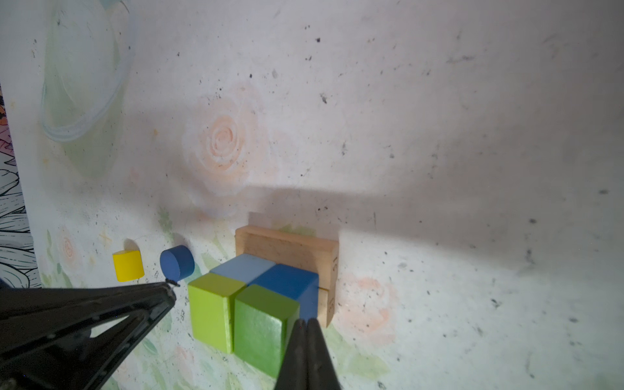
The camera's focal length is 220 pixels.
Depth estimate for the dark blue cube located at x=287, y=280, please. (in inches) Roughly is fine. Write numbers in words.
five inches

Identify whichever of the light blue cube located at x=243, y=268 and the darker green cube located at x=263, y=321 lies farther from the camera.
the light blue cube

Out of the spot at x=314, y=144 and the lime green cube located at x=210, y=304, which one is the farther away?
the spot at x=314, y=144

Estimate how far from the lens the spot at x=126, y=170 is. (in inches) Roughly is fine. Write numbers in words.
nine inches

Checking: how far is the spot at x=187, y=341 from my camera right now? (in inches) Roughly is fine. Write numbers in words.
nine inches

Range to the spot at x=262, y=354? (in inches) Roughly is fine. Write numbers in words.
four inches

